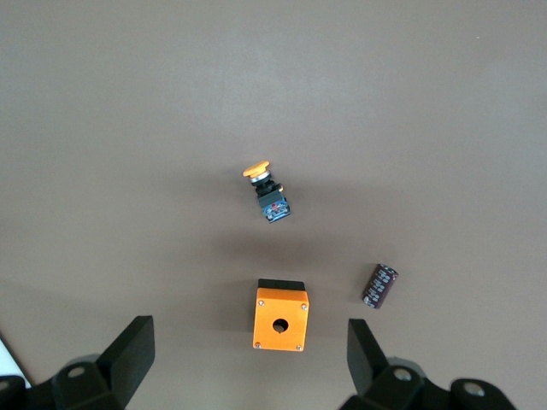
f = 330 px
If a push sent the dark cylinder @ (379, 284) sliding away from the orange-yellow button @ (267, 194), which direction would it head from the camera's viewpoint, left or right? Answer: Right
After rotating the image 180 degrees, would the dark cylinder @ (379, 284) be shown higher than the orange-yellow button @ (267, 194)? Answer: Yes
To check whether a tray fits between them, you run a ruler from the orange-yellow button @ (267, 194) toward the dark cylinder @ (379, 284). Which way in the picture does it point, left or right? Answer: Right
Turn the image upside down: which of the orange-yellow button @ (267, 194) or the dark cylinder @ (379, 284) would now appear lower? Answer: The orange-yellow button
